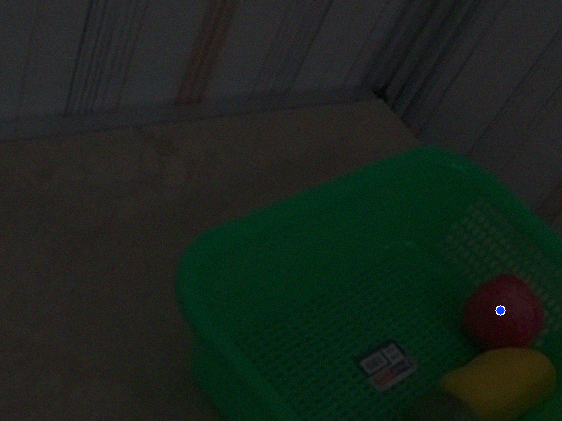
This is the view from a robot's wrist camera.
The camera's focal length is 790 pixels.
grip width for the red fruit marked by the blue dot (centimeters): 7
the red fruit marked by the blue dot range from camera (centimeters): 68
